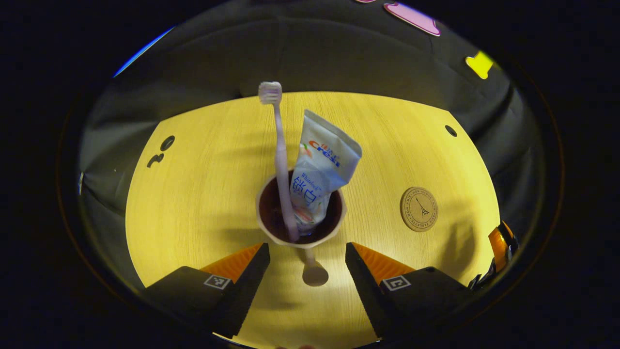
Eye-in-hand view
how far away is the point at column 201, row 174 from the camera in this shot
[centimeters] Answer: 23.5 cm
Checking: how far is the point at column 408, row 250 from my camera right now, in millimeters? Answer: 186 mm
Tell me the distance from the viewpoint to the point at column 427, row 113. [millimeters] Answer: 347 mm
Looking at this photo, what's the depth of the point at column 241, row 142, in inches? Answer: 10.6 in
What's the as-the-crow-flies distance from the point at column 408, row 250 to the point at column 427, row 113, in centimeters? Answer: 45.9 cm
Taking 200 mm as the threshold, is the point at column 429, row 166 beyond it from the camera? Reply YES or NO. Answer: YES
